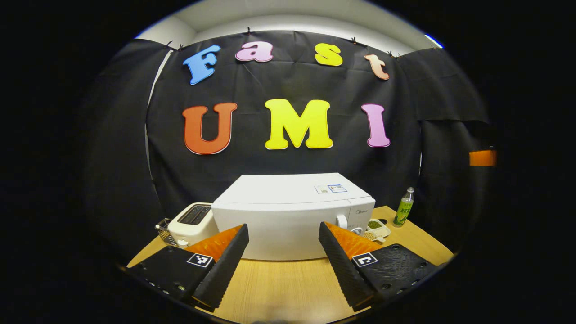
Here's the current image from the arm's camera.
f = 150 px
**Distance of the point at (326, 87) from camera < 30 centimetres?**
no

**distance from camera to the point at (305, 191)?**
36.2 centimetres

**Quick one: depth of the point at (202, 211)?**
37.4 centimetres

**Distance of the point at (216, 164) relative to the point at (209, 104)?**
34.7 centimetres

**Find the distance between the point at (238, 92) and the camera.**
60.3 centimetres

